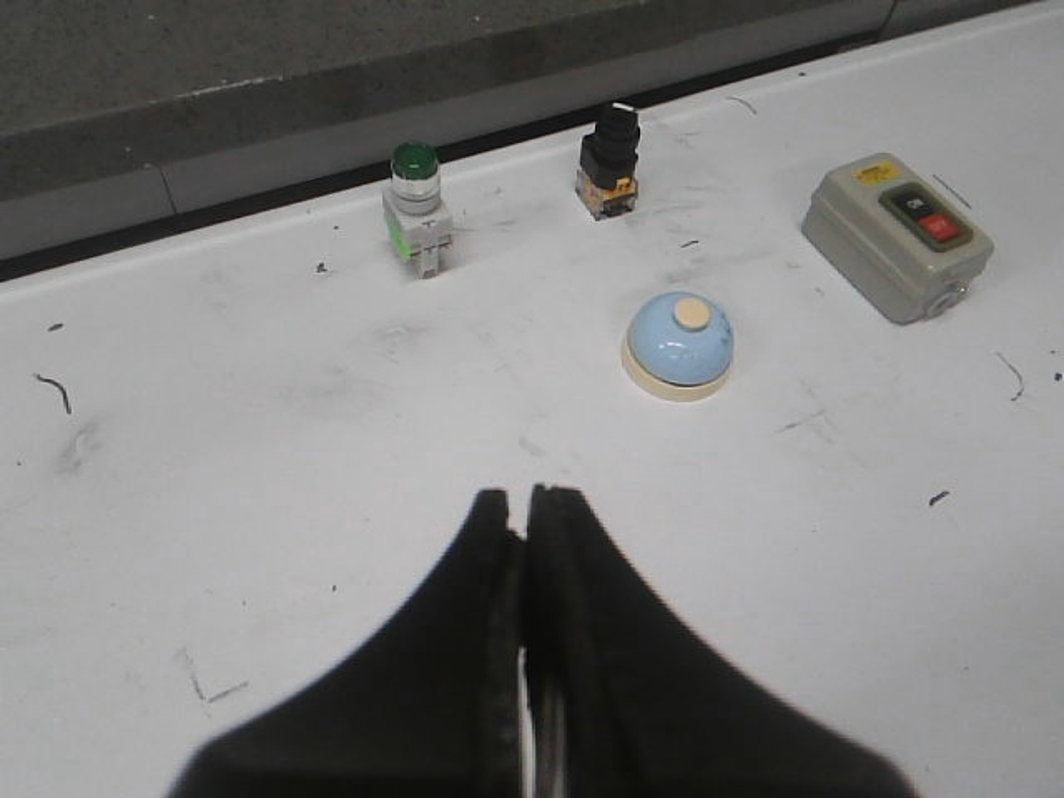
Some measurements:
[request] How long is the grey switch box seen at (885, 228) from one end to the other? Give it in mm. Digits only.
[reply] 111
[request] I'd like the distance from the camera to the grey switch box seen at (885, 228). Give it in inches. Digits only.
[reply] 19.0
